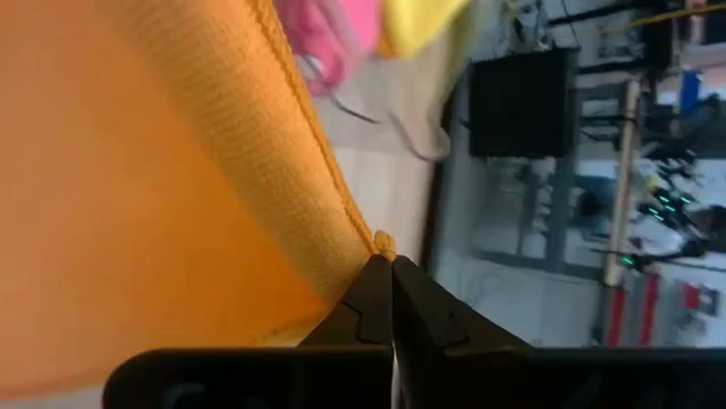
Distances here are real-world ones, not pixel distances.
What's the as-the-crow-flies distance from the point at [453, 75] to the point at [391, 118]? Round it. It's about 0.13 meters.
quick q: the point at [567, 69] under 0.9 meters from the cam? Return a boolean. false
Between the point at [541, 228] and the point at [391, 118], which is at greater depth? The point at [541, 228] is deeper.
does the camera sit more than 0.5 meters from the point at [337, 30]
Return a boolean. false
